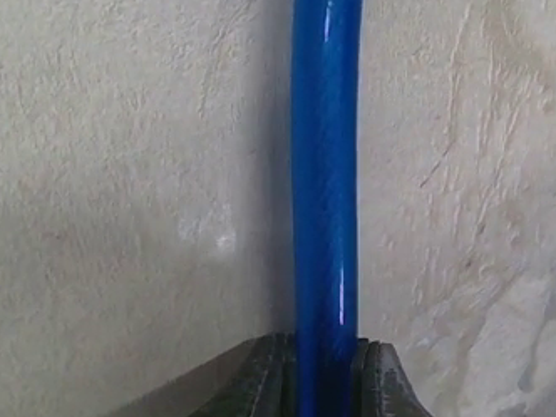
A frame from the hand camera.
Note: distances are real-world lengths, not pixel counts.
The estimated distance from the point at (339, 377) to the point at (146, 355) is 3.7 centimeters.
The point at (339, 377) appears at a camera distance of 13.3 centimeters.
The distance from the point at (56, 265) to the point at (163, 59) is 4.0 centimeters.
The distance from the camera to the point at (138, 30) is 12.7 centimeters.
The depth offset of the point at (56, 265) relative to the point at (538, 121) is -4.4 centimeters.
